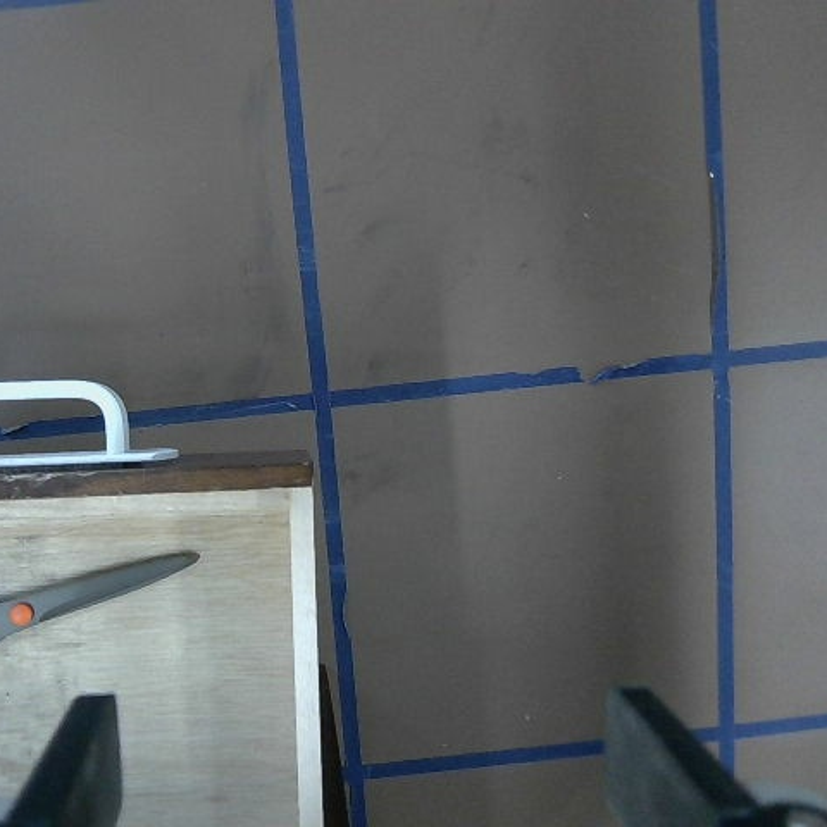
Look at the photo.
Vertically, in the tool's frame, how far is it from the tool tip's line to the white handle, in centimeters? Roughly is fine. Answer in JSON. Count up as positive. Answer: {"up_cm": 5}
Tell me the sideways distance I'd have to cover to line up with the white handle. Use centimeters. Roughly is fine. Answer in JSON. Count right as positive. Answer: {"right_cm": -11}
find the forward offset of the white handle from the fingertips along the gripper's axis
Use centimeters. Roughly is fine. Answer in JSON. Answer: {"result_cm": 17}
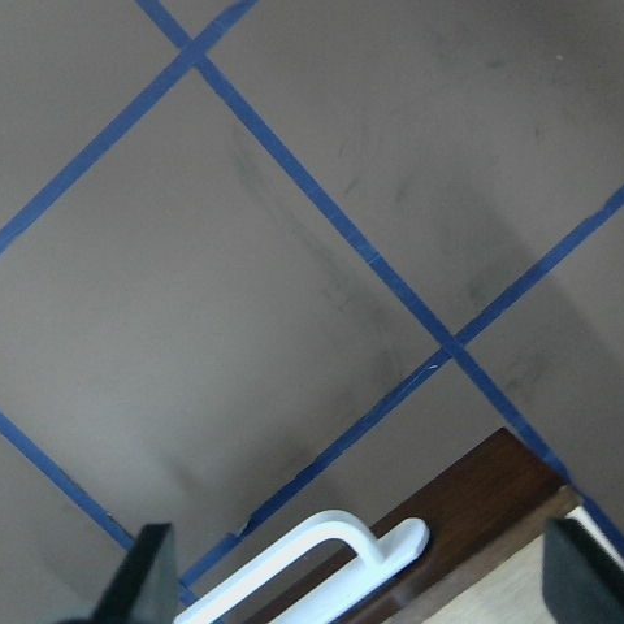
Vertically, in the tool's frame, how far is it from the tool tip's line to the white handle, in centimeters? Roughly is fine. Answer in JSON. Positive means up. Answer: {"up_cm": -5}
Tell me the sideways distance I'd have to cover to line up with the white handle. Use centimeters. Roughly is fine. Answer in JSON. Use signs: + is right. Answer: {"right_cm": 2}
find the forward offset of the white handle from the fingertips along the gripper's axis
Use centimeters. Roughly is fine. Answer in JSON. Answer: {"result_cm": 9}
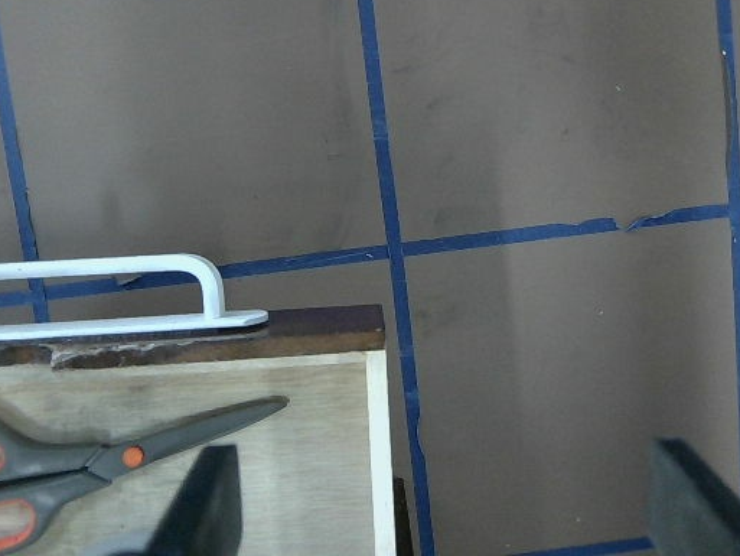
Vertically, in the tool's frame, how far is it from the tool tip's line to the scissors, in centimeters? Roughly is fine. Answer in JSON. Positive means up. Answer: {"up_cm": -9}
Tell me the sideways distance I'd have to cover to line up with the scissors. Use centimeters. Roughly is fine. Answer in JSON. Count right as positive. Answer: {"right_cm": -20}
find the forward offset of the scissors from the fingertips along the gripper's axis
Use centimeters. Roughly is fine. Answer in JSON. Answer: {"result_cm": 16}
